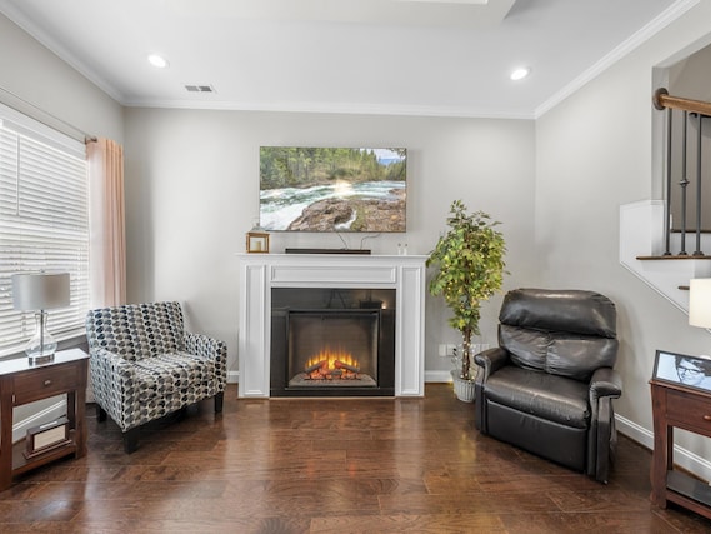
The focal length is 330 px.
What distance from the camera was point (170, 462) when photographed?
209 centimetres

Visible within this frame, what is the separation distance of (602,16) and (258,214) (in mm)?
3075

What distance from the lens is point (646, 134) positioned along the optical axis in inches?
95.8

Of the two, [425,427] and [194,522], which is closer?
[194,522]

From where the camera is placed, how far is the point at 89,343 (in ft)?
8.25

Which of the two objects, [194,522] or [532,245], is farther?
[532,245]

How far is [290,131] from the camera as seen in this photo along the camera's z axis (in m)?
3.41

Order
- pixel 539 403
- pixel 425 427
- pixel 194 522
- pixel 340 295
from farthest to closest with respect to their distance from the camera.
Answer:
pixel 340 295, pixel 425 427, pixel 539 403, pixel 194 522

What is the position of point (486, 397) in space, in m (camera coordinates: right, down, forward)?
(0.95, 0.95, 2.48)

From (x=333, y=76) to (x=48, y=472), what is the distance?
3498 mm

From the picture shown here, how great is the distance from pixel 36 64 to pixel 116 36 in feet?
1.97

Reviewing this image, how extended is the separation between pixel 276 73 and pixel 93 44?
138 cm

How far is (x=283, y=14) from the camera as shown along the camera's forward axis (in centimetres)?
209

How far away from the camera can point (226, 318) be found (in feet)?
11.1

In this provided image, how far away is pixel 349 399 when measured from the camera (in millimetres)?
3145

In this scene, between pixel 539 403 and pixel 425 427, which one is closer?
pixel 539 403

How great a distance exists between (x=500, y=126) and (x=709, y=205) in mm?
1816

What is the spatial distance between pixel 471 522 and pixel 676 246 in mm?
2267

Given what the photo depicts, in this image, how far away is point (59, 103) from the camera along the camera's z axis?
98.9 inches

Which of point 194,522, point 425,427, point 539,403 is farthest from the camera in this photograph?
point 425,427

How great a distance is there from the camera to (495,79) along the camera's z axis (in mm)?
3017

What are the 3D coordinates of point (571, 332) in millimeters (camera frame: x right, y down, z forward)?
(1650, 500, 2640)

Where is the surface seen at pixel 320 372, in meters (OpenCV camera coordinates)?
(-0.36, 1.05, 3.31)
